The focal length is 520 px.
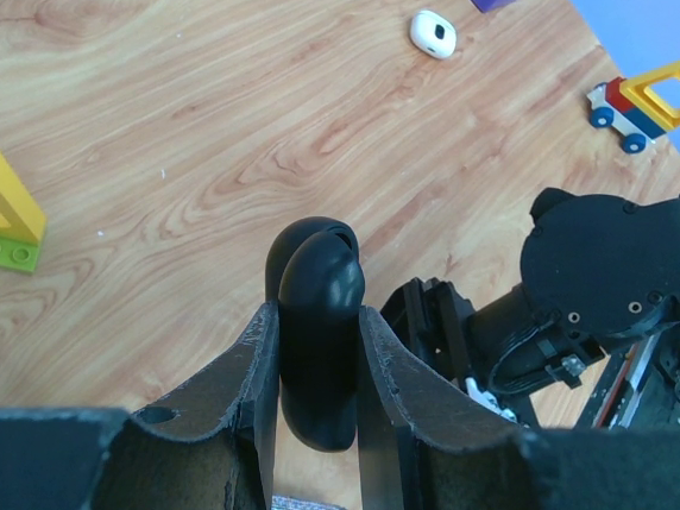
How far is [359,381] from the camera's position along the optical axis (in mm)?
124

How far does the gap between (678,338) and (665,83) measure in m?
0.35

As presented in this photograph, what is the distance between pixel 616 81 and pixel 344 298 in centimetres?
67.8

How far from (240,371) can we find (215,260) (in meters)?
0.29

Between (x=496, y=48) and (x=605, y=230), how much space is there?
1.629 ft

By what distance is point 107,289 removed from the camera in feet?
1.09

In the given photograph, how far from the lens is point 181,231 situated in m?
0.37

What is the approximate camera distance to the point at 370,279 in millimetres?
437

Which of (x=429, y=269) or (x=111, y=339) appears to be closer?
(x=111, y=339)

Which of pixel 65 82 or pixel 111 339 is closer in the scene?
pixel 111 339

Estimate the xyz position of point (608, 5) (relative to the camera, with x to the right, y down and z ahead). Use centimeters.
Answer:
(40.3, -37.6, 77.9)

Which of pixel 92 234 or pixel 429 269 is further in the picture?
pixel 429 269

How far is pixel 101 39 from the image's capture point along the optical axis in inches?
14.97

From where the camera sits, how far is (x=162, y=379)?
13.07 inches

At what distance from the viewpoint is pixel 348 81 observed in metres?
0.49

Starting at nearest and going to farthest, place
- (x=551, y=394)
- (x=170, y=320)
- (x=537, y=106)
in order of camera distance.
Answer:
1. (x=170, y=320)
2. (x=551, y=394)
3. (x=537, y=106)

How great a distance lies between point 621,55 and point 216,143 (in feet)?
2.31

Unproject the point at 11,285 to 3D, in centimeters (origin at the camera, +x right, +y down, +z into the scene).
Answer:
(-20.0, 1.9, 30.5)

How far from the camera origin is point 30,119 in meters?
0.34

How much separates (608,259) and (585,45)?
0.67 meters

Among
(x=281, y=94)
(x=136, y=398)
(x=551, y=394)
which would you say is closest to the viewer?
(x=136, y=398)

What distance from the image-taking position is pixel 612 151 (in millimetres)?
691

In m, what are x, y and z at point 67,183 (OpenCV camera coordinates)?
(-0.183, -0.048, 0.338)
